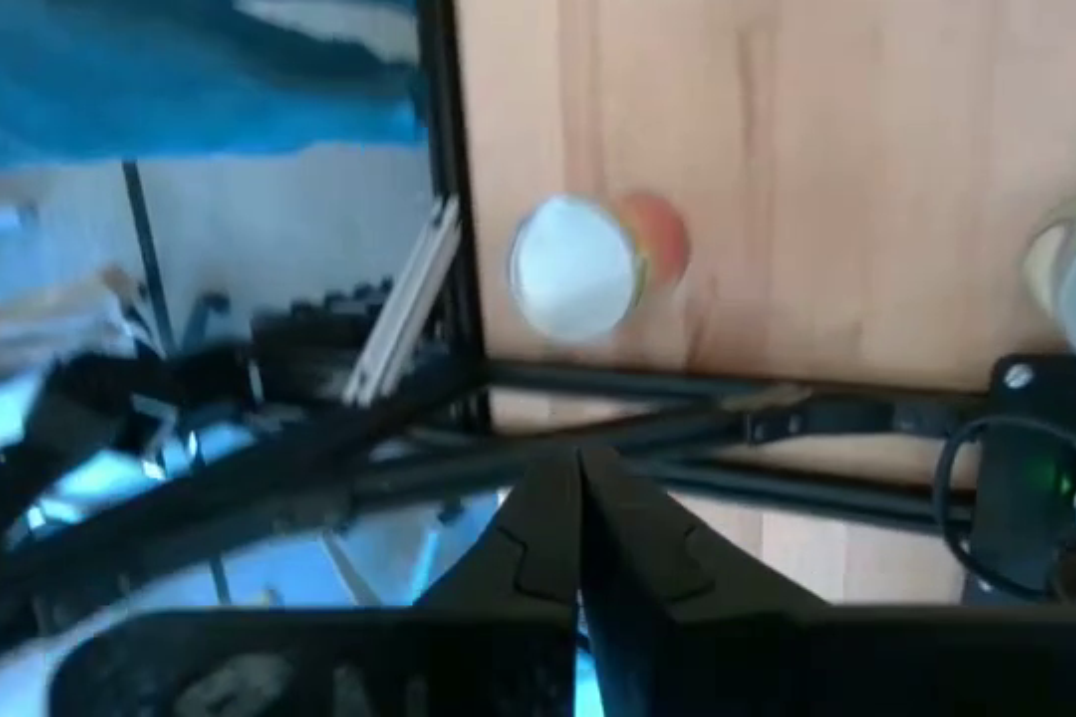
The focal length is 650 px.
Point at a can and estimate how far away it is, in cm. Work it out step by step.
Position in the image: (600, 251)
Endpoints: (552, 198), (633, 309)
Span in pixels = sqrt((633 - 552)^2 + (309 - 198)^2) = 137 px
Real span ≈ 6.2 cm
Depth = focal length * real span / span in pixels = 650 * 6.2 / 137 = 29.4 cm
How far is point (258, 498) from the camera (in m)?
0.281
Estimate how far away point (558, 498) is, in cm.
7.7
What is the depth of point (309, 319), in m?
0.535
